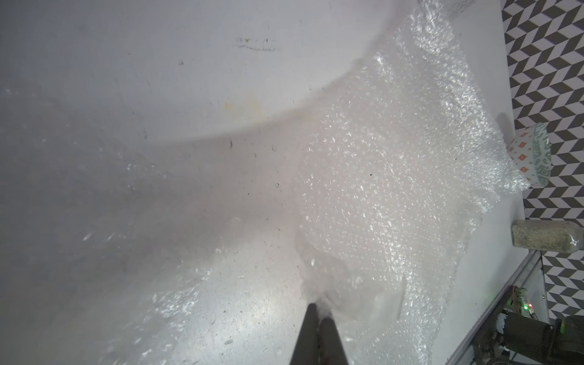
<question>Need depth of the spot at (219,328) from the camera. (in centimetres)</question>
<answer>~15.3 centimetres</answer>
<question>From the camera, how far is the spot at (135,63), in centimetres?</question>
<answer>~13.4 centimetres</answer>
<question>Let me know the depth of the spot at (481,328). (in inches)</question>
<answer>~13.7 inches</answer>
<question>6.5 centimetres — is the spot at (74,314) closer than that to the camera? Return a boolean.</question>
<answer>false</answer>
